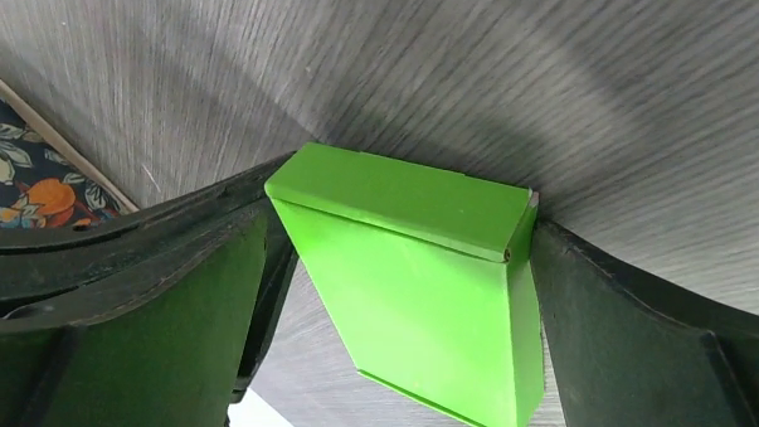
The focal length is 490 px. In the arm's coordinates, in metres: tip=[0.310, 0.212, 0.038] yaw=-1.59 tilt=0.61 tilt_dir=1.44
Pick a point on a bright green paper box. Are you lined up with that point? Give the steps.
Bright green paper box: pixel (416, 251)
Going straight down, the gripper lands at: (395, 229)
Error right in the image: about 0.011 m
Error up in the image: about 0.004 m
Image right, in the arm's axes = (cos(yaw), sin(yaw)) = (cos(-1.59), sin(-1.59)) = (-0.019, -1.000)
Image up, in the arm's axes = (-sin(yaw), cos(yaw)) = (1.000, -0.019)
Move = error right * image right + error up * image up = 0.011 * (-0.019, -1.000) + 0.004 * (1.000, -0.019) = (0.004, -0.011) m
Goal = tip + move = (0.310, 0.212) + (0.004, -0.011) = (0.314, 0.201) m
Distance to move = sqrt(0.004^2 + (-0.011)^2) = 0.012 m
Lined up (within 0.02 m)? 0.012 < 0.02, so yes
